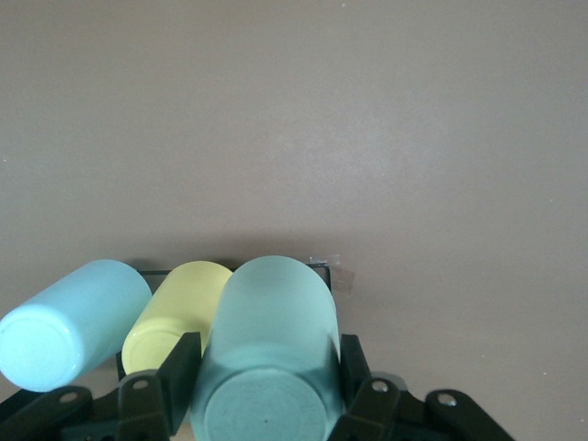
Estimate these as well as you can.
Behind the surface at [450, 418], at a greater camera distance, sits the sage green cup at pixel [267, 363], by 3.3 cm.
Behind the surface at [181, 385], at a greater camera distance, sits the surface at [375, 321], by 24.4 cm.
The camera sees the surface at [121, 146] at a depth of 36.2 cm.
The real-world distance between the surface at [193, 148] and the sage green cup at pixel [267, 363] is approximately 28.0 cm.
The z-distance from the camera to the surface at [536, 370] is 37.3 cm.
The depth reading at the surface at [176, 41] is 35.2 cm.
